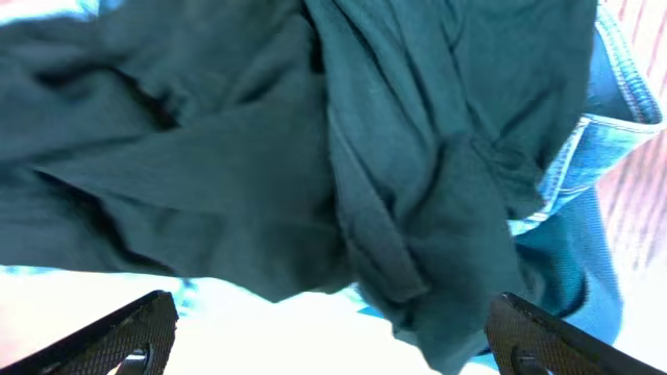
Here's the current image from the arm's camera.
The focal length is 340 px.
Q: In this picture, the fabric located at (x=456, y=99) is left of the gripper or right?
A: right
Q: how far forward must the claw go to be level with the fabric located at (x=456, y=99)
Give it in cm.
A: around 8.4 centimeters
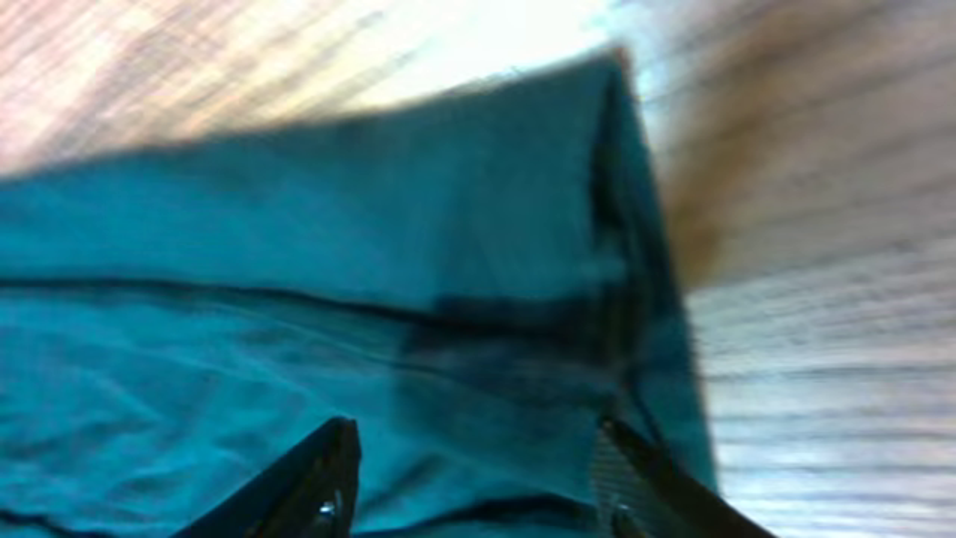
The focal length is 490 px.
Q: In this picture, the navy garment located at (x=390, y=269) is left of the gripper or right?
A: left
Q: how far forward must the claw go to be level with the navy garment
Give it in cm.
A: around 4.6 centimeters
